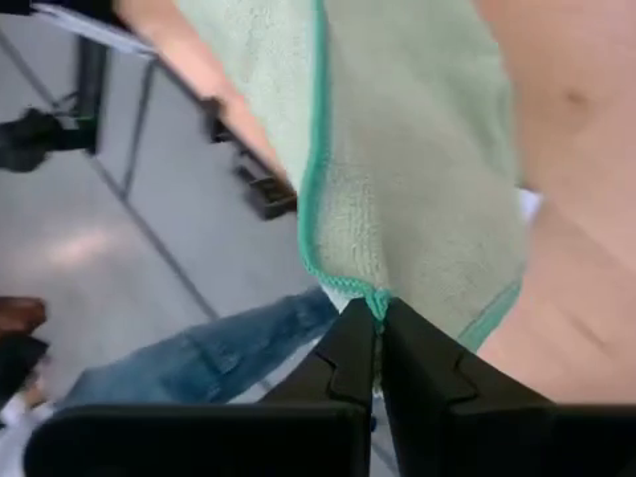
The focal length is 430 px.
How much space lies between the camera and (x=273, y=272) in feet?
6.105

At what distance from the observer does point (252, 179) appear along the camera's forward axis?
53.7cm

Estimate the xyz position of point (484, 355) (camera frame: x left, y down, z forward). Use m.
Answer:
(-0.171, 0.121, 0.435)

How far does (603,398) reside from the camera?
14.60 inches

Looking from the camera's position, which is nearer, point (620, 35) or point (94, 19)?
point (620, 35)

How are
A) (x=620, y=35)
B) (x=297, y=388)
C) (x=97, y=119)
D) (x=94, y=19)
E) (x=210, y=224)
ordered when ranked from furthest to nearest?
1. (x=210, y=224)
2. (x=97, y=119)
3. (x=94, y=19)
4. (x=620, y=35)
5. (x=297, y=388)

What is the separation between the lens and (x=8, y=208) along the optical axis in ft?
12.279

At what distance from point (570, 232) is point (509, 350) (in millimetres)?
135

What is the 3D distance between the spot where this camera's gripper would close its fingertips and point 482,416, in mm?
62

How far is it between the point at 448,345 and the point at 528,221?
0.335 meters

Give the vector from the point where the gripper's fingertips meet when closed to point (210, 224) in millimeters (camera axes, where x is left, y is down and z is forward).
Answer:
(525, -85, 1946)

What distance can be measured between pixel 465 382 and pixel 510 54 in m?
0.349

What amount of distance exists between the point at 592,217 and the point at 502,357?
16.5 centimetres

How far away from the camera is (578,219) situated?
1.122 feet

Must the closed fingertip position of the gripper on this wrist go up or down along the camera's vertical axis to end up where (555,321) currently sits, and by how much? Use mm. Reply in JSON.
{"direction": "down", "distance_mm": 55}

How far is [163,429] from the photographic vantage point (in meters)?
0.035

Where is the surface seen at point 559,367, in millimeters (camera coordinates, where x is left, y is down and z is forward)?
(-224, 120, 388)

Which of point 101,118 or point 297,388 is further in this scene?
point 101,118

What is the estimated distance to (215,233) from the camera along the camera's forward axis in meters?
2.050

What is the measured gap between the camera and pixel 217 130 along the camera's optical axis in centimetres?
59.5

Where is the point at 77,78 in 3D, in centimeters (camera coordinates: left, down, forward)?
(42.3, -28.1, 76.2)

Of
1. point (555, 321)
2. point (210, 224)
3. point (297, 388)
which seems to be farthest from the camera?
point (210, 224)

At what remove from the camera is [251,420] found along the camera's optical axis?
3.5cm

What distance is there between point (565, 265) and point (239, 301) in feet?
6.023

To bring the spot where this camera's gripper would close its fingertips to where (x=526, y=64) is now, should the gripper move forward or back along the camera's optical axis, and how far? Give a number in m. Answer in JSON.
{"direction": "forward", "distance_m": 0.225}

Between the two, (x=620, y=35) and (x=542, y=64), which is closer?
(x=620, y=35)

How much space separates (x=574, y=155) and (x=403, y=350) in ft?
1.072
